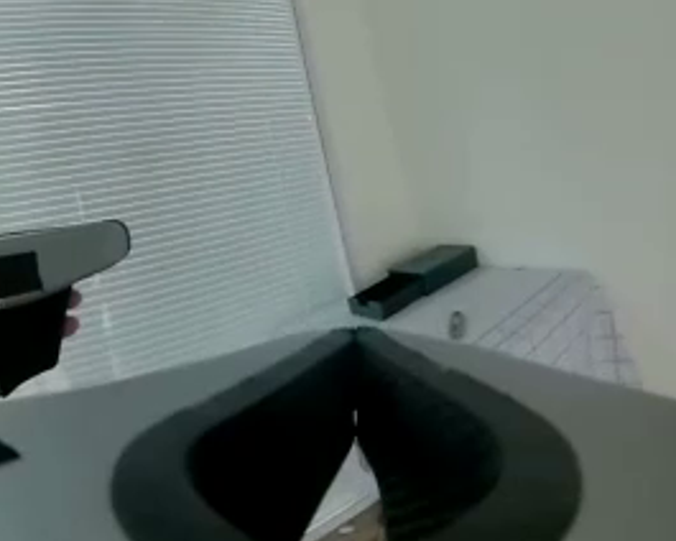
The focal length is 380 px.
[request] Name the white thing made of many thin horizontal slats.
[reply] Window blinds
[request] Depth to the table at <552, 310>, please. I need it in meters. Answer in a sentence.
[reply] The table at <552, 310> lies at roughly 0.763 m from the camera.
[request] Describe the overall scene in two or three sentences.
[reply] A gripper with dark fingers points toward a surface covered with a pale, line-patterned cloth, where a dark open box and a small object sit. Closed white blinds cover the left side of the view, and a plain pale wall is on the right. Part of another handheld device, with fingertips showing, is visible at the left edge.
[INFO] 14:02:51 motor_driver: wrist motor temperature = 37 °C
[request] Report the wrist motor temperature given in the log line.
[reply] The wrist motor temperature is 37 °C.
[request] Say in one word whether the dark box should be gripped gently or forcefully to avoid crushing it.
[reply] Gently
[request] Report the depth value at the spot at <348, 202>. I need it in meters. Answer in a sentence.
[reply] The spot at <348, 202> appears at a camera distance of 1.167 m.
